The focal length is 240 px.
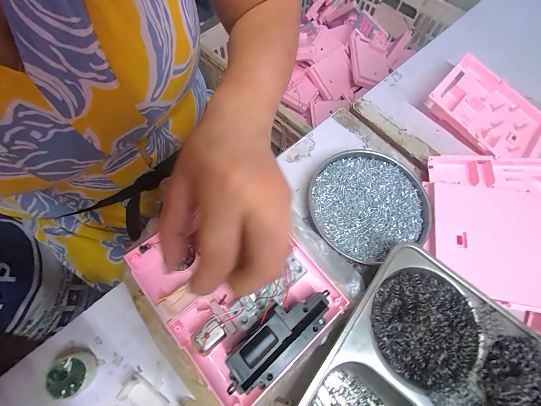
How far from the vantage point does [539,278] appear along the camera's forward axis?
0.810 ft

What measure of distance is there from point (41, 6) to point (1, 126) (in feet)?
0.240

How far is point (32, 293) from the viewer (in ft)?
1.806

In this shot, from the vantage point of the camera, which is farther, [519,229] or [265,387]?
[519,229]

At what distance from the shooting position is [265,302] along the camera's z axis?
21.6cm

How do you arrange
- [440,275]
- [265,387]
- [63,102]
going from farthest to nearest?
1. [440,275]
2. [265,387]
3. [63,102]

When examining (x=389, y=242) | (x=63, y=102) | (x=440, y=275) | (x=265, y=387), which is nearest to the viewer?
(x=63, y=102)

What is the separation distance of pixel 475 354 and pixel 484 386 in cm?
2.3

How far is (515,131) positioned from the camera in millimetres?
344

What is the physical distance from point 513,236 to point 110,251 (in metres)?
0.494

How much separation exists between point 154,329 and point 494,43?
825 mm

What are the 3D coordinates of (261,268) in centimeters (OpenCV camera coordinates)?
(-0.5, 3.6, 13.5)

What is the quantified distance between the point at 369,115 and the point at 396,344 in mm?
279

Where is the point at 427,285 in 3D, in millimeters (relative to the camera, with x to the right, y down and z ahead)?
(147, 77, 227)

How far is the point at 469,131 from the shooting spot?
1.024 ft

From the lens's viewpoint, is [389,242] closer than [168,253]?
No

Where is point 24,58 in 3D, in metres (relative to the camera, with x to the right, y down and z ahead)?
(-0.140, -0.082, 0.138)

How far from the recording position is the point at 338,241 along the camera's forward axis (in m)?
0.265

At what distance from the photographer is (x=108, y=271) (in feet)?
1.098

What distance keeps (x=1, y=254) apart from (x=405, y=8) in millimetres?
1465

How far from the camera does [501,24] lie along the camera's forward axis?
0.522 m

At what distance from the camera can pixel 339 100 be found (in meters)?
0.752

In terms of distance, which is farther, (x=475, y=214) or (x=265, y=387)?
(x=475, y=214)
